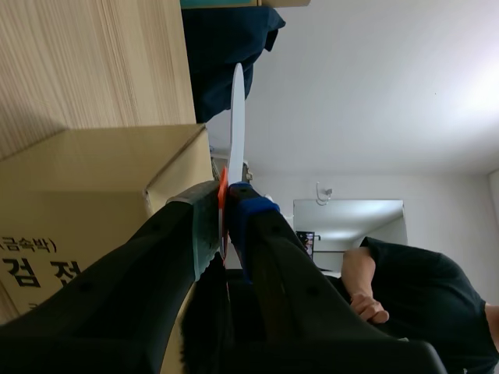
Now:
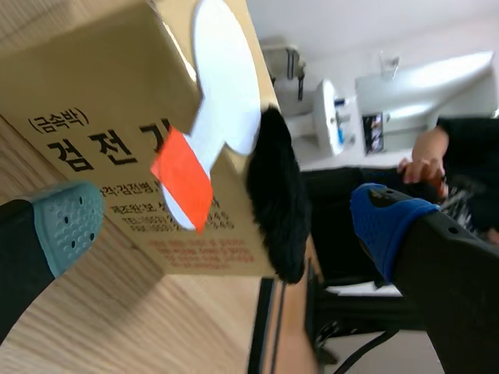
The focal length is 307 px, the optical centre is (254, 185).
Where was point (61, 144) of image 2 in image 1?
[17, 261]
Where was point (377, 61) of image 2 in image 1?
[314, 189]
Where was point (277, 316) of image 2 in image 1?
out of view
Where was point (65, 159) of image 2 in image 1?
[14, 273]
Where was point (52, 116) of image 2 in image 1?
[22, 239]
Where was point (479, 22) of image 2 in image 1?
[393, 176]
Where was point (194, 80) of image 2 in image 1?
hidden
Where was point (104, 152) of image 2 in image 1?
[59, 276]
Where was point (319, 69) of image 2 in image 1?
[263, 185]
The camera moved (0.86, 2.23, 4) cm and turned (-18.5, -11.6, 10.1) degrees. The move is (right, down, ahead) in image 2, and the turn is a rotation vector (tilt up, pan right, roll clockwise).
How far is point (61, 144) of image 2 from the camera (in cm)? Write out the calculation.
In image 1: (17, 261)
Lens distortion: small
With the camera's turn undone = (17, 261) rotated by (18.5, 11.6, -10.1) degrees = (117, 187)
Shift in x = 117 - 61 = 56 px
Pixels from centre = 117 - 254 = -137 px
Depth = (focal length * move right - pixels from centre * move ahead) / shift = (307 * 0.86 - (-137) * 4) / 56 = (264.02 - (-548)) / 56 = 812.02 / 56 = 14.5 cm
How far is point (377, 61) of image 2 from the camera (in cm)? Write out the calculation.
In image 1: (314, 189)
Lens distortion: small
With the camera's turn undone = (314, 189) rotated by (18.5, 11.6, -10.1) degrees = (378, 65)
Shift in y = 65 - 61 = 4 px, too small to triangulate
Depth by eye: about 225.6 cm
